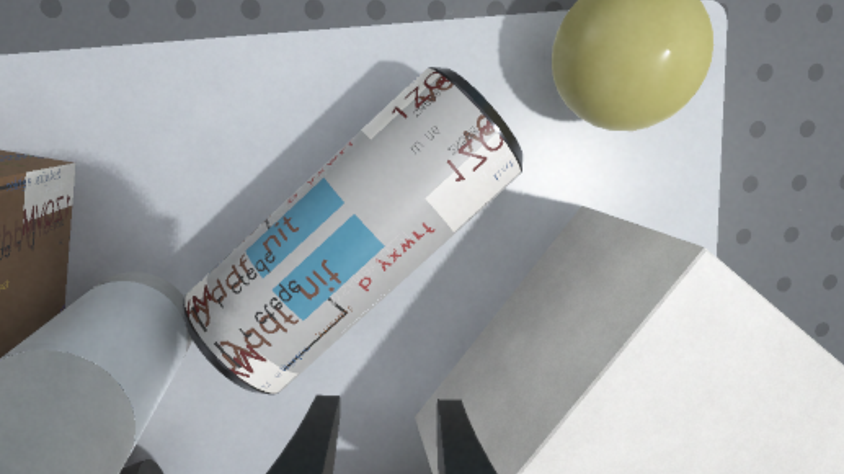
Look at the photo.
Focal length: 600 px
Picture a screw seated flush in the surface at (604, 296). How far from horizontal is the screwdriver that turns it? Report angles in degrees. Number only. 0
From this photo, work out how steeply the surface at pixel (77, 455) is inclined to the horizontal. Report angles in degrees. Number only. 70
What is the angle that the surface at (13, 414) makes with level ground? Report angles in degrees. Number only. 70
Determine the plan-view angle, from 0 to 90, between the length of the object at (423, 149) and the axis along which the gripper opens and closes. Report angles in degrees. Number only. 44
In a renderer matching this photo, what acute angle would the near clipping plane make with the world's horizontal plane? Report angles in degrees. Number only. 15
